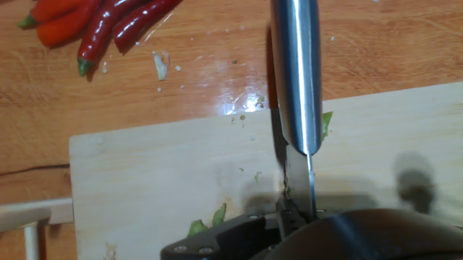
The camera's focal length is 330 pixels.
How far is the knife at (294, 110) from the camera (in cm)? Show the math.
Real span: about 2.1 cm
Endpoints: (279, 111), (321, 109)
Span in pixels = sqrt((321 - 279)^2 + (111 - 109)^2) = 42 px
Depth = focal length * real span / span in pixels = 330 * 2.1 / 42 = 16.5 cm
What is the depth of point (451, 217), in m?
0.240
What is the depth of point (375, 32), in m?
0.271
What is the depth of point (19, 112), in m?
0.281
